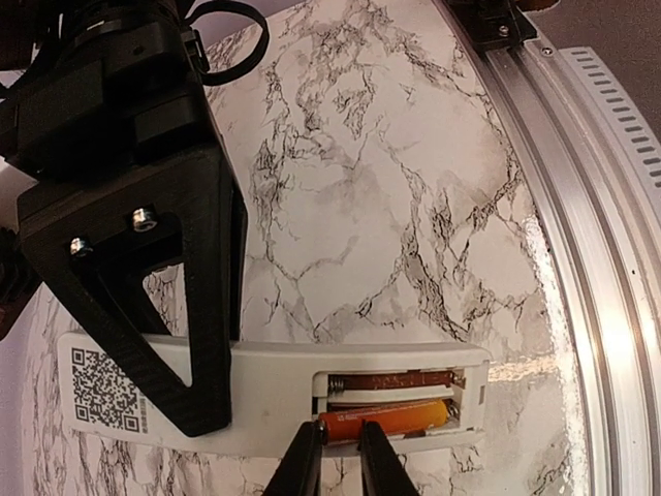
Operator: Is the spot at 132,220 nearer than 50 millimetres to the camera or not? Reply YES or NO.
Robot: NO.
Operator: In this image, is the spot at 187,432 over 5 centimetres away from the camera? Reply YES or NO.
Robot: YES.
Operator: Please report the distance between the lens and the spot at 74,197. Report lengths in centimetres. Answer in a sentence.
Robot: The spot at 74,197 sits 7.5 centimetres from the camera.
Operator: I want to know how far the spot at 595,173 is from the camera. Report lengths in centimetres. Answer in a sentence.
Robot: The depth of the spot at 595,173 is 19.8 centimetres.
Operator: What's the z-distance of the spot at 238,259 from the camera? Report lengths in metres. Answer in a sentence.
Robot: The camera sees the spot at 238,259 at a depth of 0.116 metres.
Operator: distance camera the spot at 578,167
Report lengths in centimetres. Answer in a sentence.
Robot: In camera coordinates, the spot at 578,167 has a depth of 20.4 centimetres.
